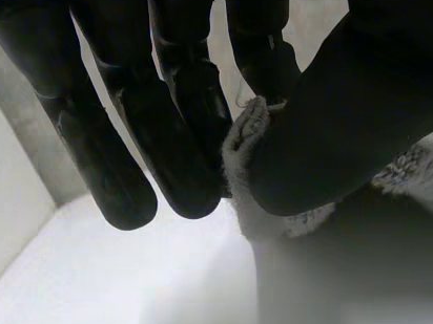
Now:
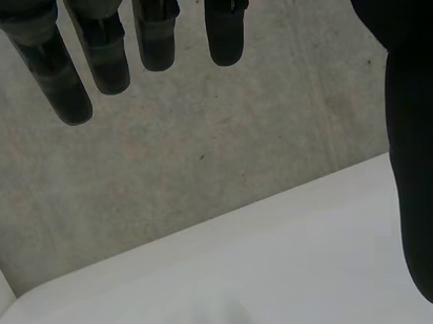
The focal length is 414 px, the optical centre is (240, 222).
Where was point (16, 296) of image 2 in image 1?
[56, 205]
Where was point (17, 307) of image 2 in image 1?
[58, 216]
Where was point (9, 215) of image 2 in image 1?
[47, 126]
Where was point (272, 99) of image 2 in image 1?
[317, 3]
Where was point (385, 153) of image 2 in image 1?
out of view
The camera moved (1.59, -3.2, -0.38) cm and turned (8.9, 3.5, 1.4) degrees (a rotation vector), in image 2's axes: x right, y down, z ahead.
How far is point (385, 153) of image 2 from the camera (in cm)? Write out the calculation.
Same point in image 1: out of view, so can't triangulate
Depth: about 70.4 cm
